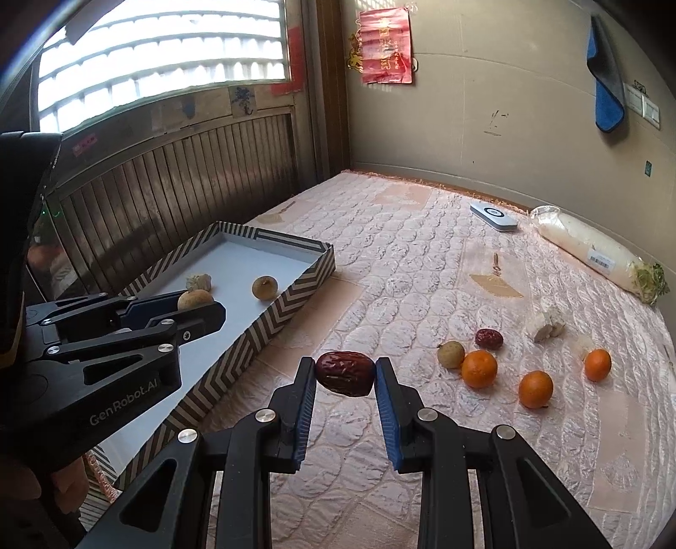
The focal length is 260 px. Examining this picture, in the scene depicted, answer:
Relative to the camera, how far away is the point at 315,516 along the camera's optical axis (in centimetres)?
12.6

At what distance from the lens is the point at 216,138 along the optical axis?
422mm

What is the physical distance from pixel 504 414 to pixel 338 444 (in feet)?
0.441

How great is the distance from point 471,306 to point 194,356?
0.293 metres

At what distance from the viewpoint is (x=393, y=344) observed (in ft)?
0.751

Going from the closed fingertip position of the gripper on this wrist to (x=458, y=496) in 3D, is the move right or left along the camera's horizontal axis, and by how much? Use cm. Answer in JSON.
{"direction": "right", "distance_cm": 2.7}

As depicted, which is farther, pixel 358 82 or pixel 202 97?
pixel 358 82

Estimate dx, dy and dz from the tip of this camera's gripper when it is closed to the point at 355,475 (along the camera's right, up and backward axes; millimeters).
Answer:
(9, -82, -19)

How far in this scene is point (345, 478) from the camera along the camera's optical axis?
0.146 metres

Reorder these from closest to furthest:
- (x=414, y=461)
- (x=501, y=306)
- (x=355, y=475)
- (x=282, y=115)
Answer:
(x=414, y=461)
(x=355, y=475)
(x=501, y=306)
(x=282, y=115)

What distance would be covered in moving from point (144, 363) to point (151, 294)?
0.307 meters

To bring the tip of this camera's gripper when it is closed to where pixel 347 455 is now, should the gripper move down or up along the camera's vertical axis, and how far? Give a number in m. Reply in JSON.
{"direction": "down", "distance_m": 0.072}

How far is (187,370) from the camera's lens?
0.213 metres

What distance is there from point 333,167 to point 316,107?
21.5cm

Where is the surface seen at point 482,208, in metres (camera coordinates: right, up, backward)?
(0.272, 0.175, -0.421)

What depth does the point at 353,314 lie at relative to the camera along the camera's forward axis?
0.848 feet

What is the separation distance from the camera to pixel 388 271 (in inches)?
12.19

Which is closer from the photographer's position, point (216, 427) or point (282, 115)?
point (216, 427)

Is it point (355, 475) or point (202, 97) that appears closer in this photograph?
point (355, 475)

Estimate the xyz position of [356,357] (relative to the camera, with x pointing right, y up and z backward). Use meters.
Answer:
(0.008, -0.026, -0.114)

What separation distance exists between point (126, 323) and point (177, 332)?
4.3 centimetres

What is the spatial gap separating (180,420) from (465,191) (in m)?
0.667

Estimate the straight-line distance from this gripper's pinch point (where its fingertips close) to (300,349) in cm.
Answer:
10.8

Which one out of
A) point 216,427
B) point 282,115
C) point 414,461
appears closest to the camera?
point 414,461

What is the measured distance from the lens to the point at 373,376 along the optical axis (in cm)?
11.1

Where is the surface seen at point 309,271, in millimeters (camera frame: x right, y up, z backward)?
(-30, 29, -261)

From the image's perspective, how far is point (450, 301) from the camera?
0.875ft
